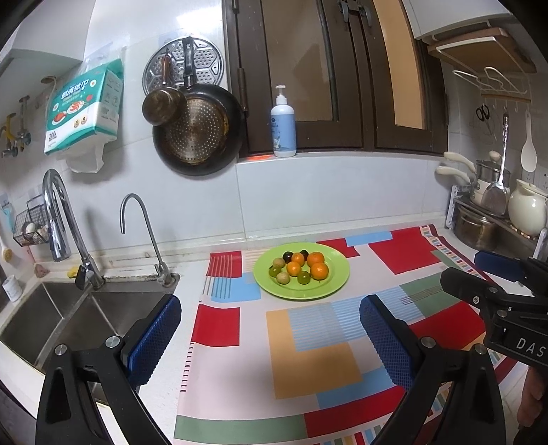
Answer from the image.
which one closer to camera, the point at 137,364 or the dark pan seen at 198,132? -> point at 137,364
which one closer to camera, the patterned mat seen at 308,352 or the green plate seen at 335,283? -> patterned mat
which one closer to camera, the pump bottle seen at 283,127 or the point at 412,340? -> point at 412,340
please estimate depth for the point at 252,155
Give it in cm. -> 57.4
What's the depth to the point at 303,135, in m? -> 0.571
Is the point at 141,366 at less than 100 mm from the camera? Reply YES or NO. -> YES
